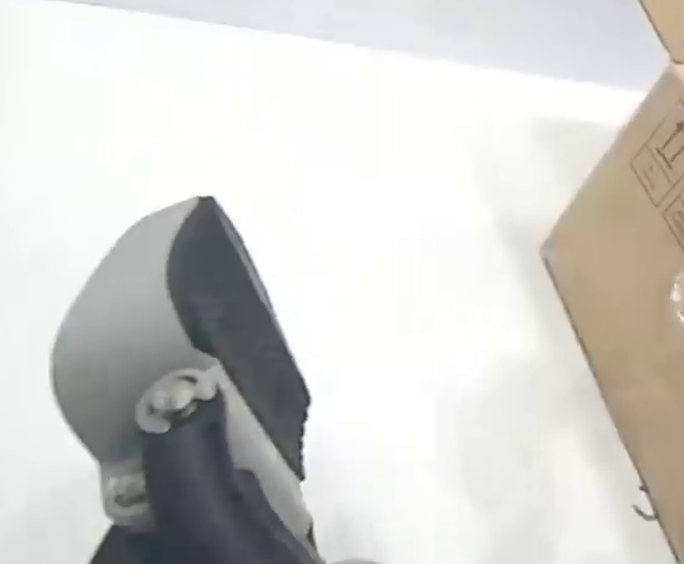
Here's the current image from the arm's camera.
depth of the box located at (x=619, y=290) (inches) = 11.8
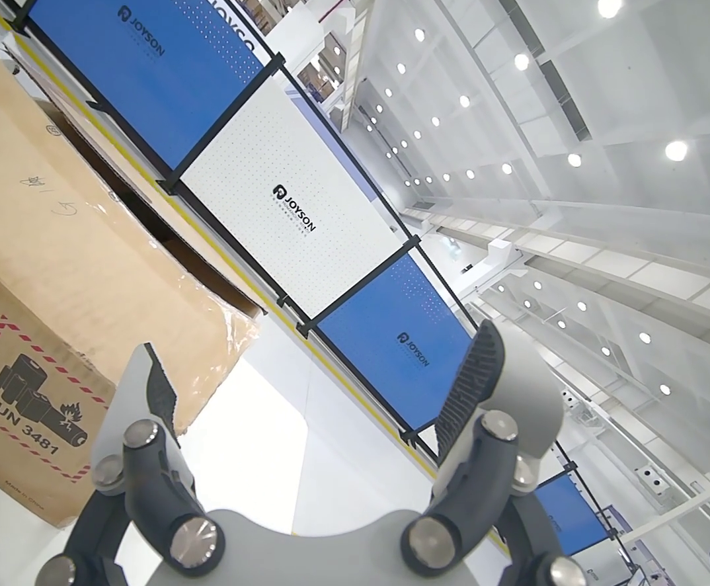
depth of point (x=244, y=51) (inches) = 80.1
